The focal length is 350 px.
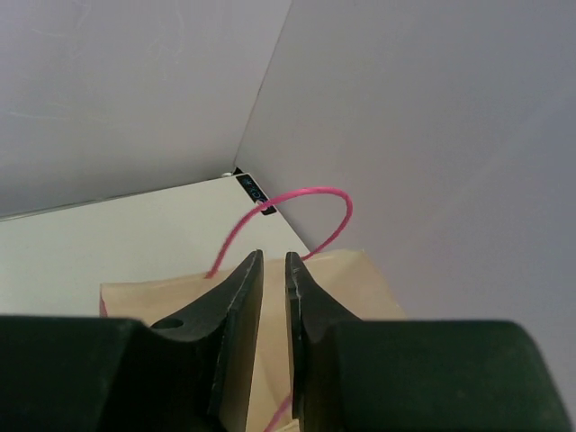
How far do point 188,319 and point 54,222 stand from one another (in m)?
0.537

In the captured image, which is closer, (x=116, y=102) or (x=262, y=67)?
(x=116, y=102)

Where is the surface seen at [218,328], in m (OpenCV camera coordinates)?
(-0.014, 0.022, 0.072)

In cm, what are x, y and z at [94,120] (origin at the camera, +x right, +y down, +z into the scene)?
(-27.6, -14.5, 49.8)

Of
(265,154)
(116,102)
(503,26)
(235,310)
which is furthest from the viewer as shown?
(265,154)

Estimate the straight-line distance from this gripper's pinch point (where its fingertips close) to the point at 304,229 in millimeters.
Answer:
531

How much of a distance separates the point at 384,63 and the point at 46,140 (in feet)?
1.554

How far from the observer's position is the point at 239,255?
23.55 inches

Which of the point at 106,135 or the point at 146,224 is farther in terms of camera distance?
the point at 146,224

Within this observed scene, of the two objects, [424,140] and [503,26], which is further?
[424,140]

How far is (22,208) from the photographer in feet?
1.753

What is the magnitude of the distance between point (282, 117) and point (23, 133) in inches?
15.30

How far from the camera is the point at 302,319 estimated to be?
0.080 meters

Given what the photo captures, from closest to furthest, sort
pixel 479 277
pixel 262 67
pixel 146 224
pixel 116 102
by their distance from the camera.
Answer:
pixel 479 277 → pixel 116 102 → pixel 146 224 → pixel 262 67

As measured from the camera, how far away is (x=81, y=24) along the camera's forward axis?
0.401m

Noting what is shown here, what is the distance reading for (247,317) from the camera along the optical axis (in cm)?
10.0

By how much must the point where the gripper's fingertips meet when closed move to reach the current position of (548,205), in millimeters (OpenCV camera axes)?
(289, -34, 229)

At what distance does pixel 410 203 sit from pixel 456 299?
146 millimetres

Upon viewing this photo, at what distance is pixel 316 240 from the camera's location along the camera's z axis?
66.4 cm

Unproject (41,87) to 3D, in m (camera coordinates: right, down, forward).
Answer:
(-0.301, -0.163, 0.425)

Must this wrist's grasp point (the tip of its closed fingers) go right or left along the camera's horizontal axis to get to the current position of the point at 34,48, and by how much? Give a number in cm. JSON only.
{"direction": "left", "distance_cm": 27.8}

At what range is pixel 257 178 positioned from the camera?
73.9 cm

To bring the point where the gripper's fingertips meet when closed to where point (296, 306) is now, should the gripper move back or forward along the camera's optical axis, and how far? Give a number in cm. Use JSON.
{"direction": "back", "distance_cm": 6.1}

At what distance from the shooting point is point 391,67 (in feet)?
1.539

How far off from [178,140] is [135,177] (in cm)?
10.2

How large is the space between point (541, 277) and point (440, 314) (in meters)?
0.148

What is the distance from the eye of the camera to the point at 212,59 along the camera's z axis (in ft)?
1.776
